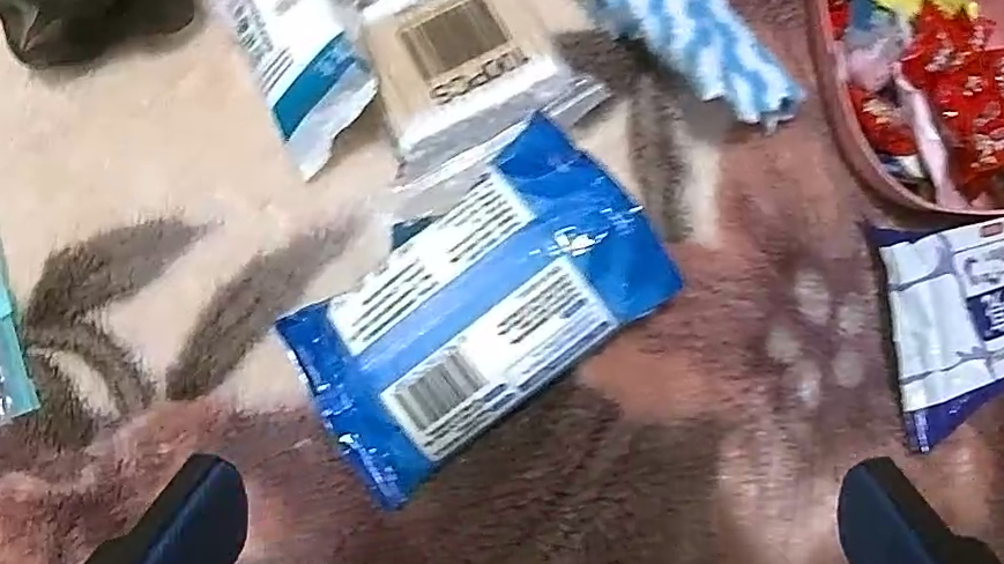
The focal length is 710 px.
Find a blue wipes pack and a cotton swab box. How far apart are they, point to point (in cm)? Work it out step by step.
Blue wipes pack: at (477, 299), depth: about 22.0 cm
Cotton swab box: at (466, 62), depth: about 25.8 cm
Gap in the image plane: about 8.6 cm
Depth gap = 25.8 - 22.0 = 3.8 cm
Distance = sqrt(gap in the image plane^2 + depth gap^2) = sqrt(8.6^2 + 3.8^2) = 9.4 cm
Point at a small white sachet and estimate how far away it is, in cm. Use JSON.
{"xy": [298, 57], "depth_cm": 24.6}
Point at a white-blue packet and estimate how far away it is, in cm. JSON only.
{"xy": [980, 311], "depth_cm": 25.3}
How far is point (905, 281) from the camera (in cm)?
25.7
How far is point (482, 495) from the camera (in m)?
0.227
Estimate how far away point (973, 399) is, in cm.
24.4
